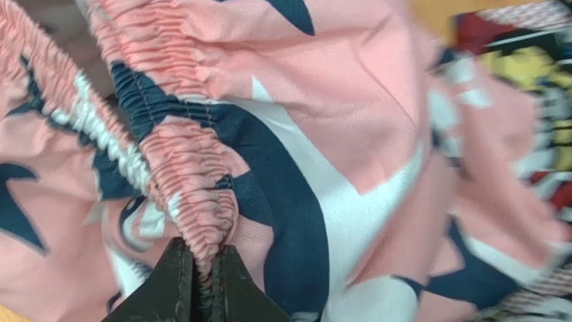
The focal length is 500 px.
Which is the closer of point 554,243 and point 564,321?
point 564,321

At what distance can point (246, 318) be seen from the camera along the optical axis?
87 millimetres

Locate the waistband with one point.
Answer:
(186,174)

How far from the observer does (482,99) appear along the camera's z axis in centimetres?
30.0

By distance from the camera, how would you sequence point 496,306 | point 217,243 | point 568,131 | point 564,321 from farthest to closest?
1. point 568,131
2. point 496,306
3. point 564,321
4. point 217,243

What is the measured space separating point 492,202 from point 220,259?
0.696ft

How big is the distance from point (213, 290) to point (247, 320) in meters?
0.020

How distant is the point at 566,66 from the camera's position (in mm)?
341

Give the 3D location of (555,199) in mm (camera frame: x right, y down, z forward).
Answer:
(155, 24, 315)

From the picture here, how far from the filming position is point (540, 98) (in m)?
0.348

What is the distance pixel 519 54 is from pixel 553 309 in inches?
6.56

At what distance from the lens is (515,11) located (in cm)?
35.2

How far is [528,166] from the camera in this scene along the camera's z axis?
12.13 inches

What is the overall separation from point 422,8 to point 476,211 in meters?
0.133

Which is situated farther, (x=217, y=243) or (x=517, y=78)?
(x=517, y=78)

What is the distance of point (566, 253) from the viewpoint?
296 millimetres

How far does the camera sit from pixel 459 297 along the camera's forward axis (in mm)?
274

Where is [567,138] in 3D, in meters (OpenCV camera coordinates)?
(0.160, -0.012, 0.315)
